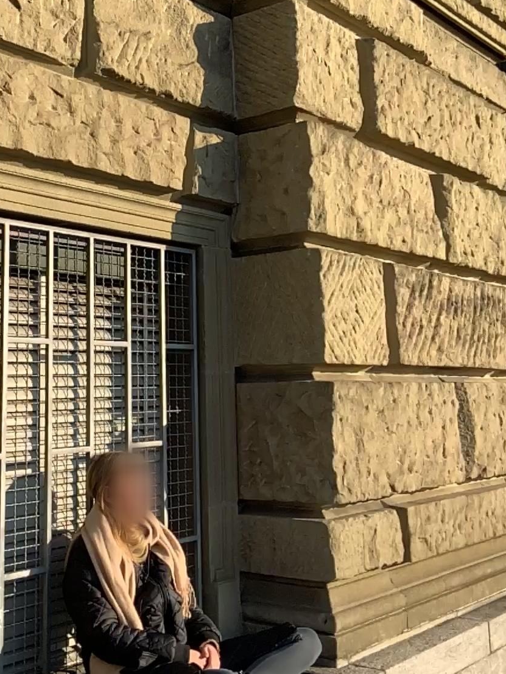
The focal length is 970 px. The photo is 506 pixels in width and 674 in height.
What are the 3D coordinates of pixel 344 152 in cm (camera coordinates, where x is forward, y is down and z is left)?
(387, -74, -37)

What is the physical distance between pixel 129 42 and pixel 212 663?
2079 mm

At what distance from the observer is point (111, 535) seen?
3073 millimetres

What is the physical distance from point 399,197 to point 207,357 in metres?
1.13

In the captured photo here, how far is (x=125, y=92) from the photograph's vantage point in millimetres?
3375

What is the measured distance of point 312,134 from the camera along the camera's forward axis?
3.72m

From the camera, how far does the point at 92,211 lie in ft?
10.8

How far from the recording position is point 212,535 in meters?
3.84

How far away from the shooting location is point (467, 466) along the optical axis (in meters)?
4.55

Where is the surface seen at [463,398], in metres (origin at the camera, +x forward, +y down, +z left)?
(4.56, 0.28, -0.96)

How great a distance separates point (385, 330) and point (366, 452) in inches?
20.6

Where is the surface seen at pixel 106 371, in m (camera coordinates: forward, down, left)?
(3.54, 0.12, 0.53)

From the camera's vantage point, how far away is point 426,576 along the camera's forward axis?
13.6 ft

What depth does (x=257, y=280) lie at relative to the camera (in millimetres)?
3846

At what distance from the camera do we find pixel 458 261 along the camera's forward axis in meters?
4.62
